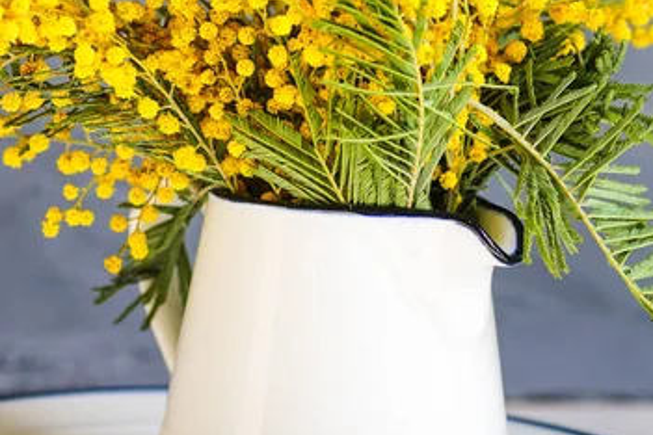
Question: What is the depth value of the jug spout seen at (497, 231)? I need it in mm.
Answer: 717 millimeters.

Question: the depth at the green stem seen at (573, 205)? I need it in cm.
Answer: 70 centimeters.

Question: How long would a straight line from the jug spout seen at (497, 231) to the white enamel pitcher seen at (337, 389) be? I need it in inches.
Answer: 3 inches.

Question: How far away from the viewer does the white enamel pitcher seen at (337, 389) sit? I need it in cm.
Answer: 68 centimeters.

